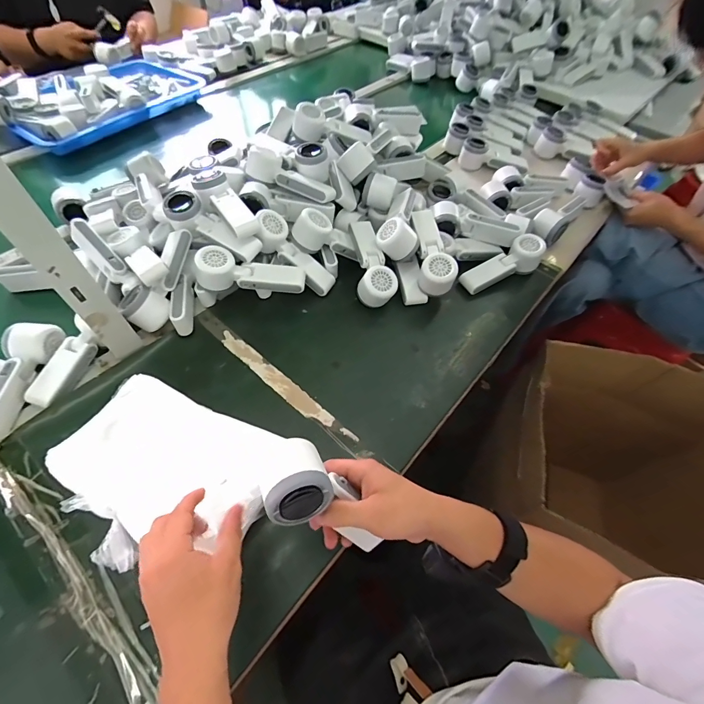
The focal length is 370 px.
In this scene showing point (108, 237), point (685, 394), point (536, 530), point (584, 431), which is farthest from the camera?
point (584, 431)

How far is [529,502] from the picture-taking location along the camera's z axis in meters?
0.638

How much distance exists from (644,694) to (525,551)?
0.115 m

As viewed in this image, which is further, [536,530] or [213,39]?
[213,39]

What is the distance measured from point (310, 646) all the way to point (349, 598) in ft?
0.306

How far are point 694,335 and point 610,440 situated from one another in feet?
1.118

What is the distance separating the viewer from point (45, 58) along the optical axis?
3.961 feet

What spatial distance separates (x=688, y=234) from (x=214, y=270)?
3.061 feet

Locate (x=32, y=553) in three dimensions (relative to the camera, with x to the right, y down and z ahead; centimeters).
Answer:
(-35.9, 22.7, 41.2)

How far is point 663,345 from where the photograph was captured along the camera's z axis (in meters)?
0.934

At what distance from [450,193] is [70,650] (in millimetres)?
881

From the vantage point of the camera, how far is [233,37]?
1220mm

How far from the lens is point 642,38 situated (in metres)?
1.131

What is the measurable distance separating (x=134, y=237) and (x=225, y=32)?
106.6 centimetres

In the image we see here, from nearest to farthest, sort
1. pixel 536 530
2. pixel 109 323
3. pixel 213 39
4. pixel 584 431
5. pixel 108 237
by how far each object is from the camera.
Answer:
pixel 536 530 < pixel 109 323 < pixel 108 237 < pixel 584 431 < pixel 213 39

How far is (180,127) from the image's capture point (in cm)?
106.4

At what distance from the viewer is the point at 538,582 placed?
0.355 meters

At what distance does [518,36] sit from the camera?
1215mm

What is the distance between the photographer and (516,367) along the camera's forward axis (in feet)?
4.222

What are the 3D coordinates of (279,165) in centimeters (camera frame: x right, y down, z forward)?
(-12.8, -32.8, 64.6)

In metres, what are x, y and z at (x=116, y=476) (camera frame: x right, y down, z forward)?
(-0.266, 0.141, 0.413)

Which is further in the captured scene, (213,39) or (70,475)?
(213,39)
